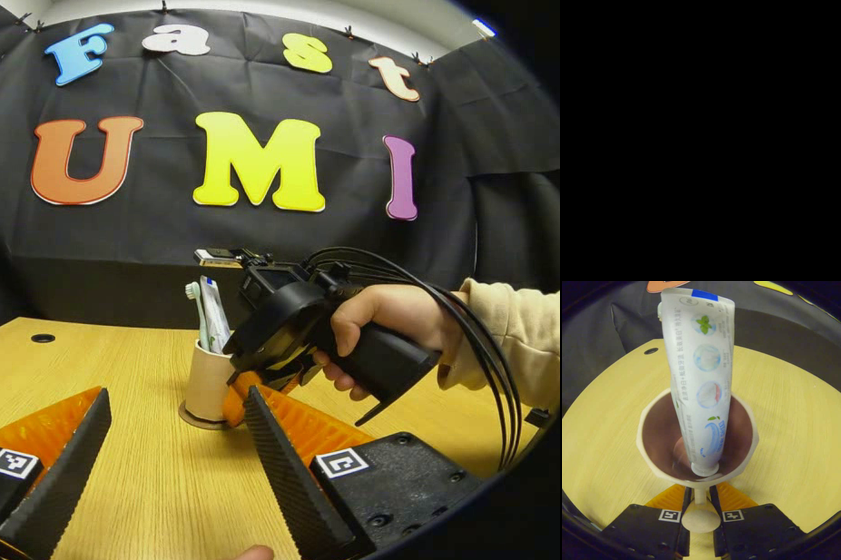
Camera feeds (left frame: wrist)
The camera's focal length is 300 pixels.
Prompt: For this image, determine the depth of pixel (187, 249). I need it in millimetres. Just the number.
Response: 639

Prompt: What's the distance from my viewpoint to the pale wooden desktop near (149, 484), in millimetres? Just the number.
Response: 182

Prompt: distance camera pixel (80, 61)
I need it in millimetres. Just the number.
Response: 468

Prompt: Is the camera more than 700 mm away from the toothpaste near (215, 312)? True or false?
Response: false

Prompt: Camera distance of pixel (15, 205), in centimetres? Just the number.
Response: 44.4

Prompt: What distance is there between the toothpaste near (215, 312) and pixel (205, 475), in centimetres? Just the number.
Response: 19.4

